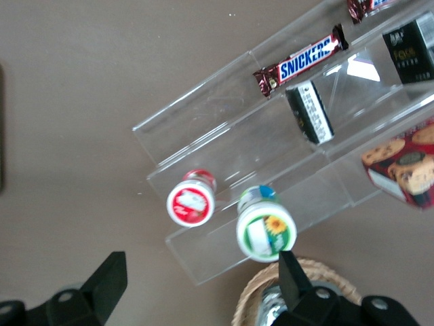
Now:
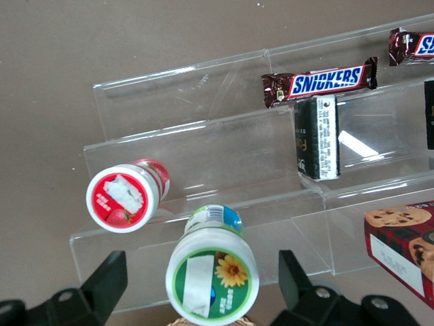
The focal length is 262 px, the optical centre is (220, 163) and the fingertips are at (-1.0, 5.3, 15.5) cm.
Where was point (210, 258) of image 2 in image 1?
[260, 221]
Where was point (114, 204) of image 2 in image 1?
[188, 209]
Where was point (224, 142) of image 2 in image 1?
[243, 138]
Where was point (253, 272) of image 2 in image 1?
[290, 220]
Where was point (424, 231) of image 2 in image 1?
[397, 157]
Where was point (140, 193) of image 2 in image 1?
[202, 196]
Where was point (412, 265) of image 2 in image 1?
[393, 182]
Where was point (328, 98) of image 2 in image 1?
[306, 84]
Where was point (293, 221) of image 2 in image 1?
[311, 178]
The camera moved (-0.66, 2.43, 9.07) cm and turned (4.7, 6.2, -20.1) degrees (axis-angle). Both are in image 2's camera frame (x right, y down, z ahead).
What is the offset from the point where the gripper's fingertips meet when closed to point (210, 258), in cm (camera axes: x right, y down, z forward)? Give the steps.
In image 1: (260, 221)
Lens distortion: small, but the shift is too small to rely on once the turn is undone
Depth ~ 15.0 cm
Right of the camera = (x - centre x) * depth / focal length = (210 - 220) * 15.0 / 262 = -0.6 cm
Down from the camera = (y - centre y) * depth / focal length = (258 - 163) * 15.0 / 262 = 5.4 cm
From the fingertips = (right, down, depth) - fingertips = (-0.6, 5.4, 15.0) - (-1.0, 5.3, 15.5) = (0.4, 0.1, -0.5) cm
Between the fingers? yes
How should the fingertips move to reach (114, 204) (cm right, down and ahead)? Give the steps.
In image 1: (188, 209)
Lens distortion: small
With the camera's turn undone = (188, 209) rotated by (-4.7, -6.2, 20.1) degrees = (140, 213)
Parallax in x = 140 - 114 = 26 px
Pixels from centre = 140 - 220 = -80 px
Depth = (focal length * move right - pixels from centre * move ahead) / parallax = (262 * (-0.66) - (-80) * 9.07) / 26 = (-172.92 - (-725.6)) / 26 = 552.68 / 26 = 21.3 cm
Right of the camera = (x - centre x) * depth / focal length = (114 - 220) * 21.3 / 262 = -8.6 cm
Down from the camera = (y - centre y) * depth / focal length = (204 - 163) * 21.3 / 262 = 3.3 cm
From the fingertips = (right, down, depth) - fingertips = (-8.6, 3.3, 21.3) - (-1.0, 5.3, 15.5) = (-7.6, -2.0, 5.8) cm
Between the fingers? no
